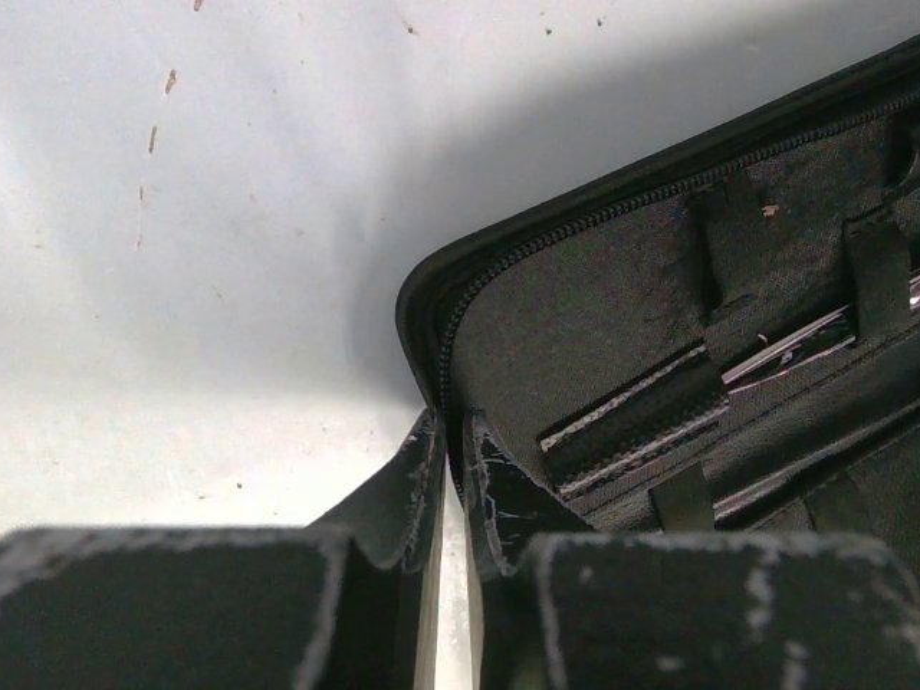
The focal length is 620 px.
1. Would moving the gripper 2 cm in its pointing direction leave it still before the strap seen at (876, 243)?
yes
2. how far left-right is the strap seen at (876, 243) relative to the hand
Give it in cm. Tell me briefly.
My estimate is 11.7 cm right.
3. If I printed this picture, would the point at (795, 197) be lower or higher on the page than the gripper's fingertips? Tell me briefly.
The point at (795, 197) is higher in the picture.
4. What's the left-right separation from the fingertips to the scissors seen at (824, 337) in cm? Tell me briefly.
10.8 cm right, roughly.
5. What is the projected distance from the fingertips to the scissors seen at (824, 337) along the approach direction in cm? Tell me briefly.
The scissors seen at (824, 337) is 3.6 cm ahead.
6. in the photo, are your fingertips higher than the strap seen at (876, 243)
No.
